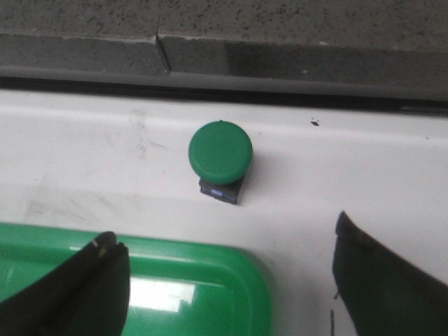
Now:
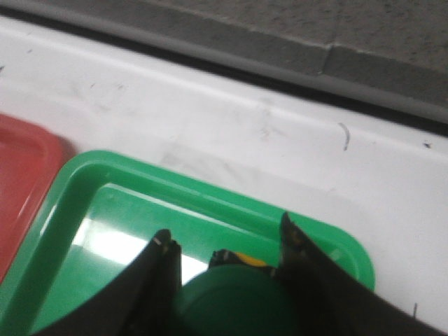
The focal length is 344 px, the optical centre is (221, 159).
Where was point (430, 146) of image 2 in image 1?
[318, 124]
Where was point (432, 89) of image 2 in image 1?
[284, 63]
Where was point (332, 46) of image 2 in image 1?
[158, 39]
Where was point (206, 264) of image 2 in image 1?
hidden
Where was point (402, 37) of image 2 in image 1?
[232, 13]
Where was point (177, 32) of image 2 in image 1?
[0, 58]
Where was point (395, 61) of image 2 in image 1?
[228, 41]
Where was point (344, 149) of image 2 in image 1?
hidden
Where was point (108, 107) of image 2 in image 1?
out of view
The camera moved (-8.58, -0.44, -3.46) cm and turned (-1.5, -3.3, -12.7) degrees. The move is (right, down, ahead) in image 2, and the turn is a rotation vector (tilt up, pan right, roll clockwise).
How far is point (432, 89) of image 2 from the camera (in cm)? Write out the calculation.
Same point in image 1: (284, 63)
Lens distortion: small
Without the rotation = (284, 63) rotated by (1.5, 3.3, 12.7) degrees = (326, 71)
Parallax in x = 326 − 432 = -106 px
Pixels from centre = 326 − 221 = 105 px
Depth = (focal length × move right − pixels from centre × move ahead) ÷ parallax = (344 × (-8.58) − 105 × (-3.46)) ÷ (-106) = (-2951.52 − (-363.3)) ÷ (-106) = -2588.22 ÷ (-106) = 24.4 cm
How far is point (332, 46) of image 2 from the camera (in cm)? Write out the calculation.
Same point in image 1: (158, 39)
Lens distortion: small
Without the rotation = (158, 39) rotated by (1.5, 3.3, 12.7) degrees = (207, 21)
Parallax in x = 207 − 332 = -125 px
Pixels from centre = 207 − 221 = -14 px
Depth = (focal length × move right − pixels from centre × move ahead) ÷ parallax = (344 × (-8.58) − (-14) × (-3.46)) ÷ (-125) = (-2951.52 − 48.44) ÷ (-125) = -2999.96 ÷ (-125) = 24.0 cm
